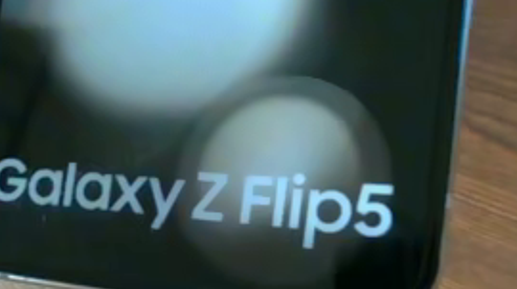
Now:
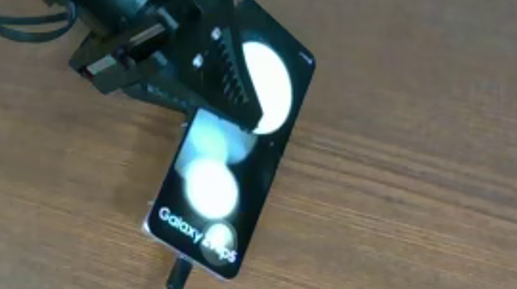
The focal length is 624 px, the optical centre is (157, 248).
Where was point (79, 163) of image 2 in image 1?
hidden
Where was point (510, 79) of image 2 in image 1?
out of view
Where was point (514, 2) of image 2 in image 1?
out of view
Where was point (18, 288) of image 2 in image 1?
out of view
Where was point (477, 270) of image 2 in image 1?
out of view
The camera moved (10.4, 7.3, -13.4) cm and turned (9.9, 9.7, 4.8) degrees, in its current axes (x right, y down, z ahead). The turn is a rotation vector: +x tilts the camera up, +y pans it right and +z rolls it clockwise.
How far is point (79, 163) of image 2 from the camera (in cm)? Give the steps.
In image 1: hidden, so can't triangulate
Depth ≈ 42.7 cm
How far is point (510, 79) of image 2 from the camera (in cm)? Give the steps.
In image 1: out of view, so can't triangulate
Depth ≈ 39.2 cm
